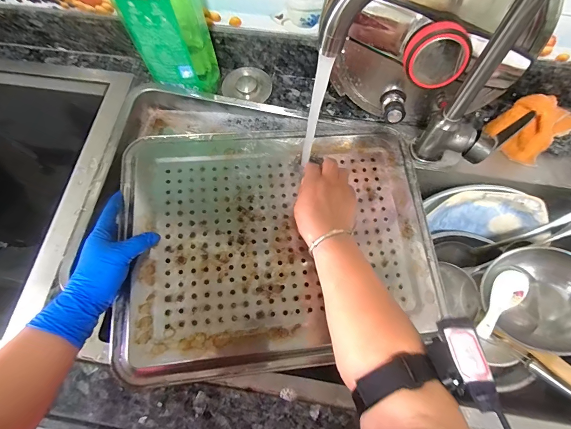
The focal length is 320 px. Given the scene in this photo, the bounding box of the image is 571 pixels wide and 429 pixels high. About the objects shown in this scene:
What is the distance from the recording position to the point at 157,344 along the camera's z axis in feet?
1.22

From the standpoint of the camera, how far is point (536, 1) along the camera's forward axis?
0.908 ft

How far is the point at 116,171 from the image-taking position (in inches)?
17.90

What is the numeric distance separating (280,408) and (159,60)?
20.13 inches

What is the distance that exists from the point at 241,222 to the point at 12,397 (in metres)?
0.29

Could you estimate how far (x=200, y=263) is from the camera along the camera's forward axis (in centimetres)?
41.1

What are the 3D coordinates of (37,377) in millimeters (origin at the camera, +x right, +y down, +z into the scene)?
(-243, 159, 310)

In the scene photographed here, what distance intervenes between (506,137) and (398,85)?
6.51 inches

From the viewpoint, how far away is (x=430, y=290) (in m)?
0.43

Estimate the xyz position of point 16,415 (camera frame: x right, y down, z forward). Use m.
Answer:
(-0.249, 0.186, 0.293)

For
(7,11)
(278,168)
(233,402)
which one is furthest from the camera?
(7,11)

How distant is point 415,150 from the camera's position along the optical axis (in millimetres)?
508

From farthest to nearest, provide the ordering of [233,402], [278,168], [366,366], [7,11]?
[7,11] > [278,168] > [233,402] > [366,366]

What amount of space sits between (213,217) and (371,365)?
267mm

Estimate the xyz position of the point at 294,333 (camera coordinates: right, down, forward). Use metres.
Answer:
(0.011, 0.149, 0.396)

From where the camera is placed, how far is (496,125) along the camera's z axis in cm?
49.2

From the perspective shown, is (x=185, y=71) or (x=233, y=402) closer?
(x=233, y=402)

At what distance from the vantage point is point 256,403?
39.6 centimetres

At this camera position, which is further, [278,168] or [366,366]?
[278,168]

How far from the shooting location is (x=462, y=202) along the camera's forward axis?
0.53 m

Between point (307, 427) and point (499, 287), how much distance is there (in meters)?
0.37

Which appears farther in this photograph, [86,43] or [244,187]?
[86,43]

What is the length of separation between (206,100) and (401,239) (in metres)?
0.40
